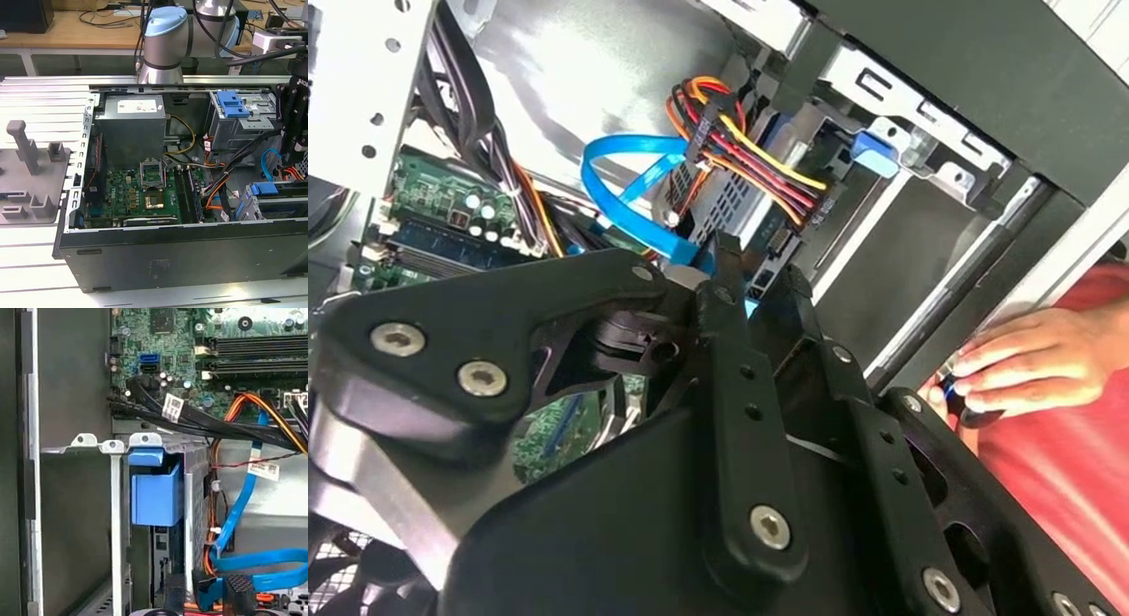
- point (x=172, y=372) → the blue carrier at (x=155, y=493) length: 16 cm
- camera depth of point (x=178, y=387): 33 cm
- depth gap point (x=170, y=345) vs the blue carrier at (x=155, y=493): 13 cm
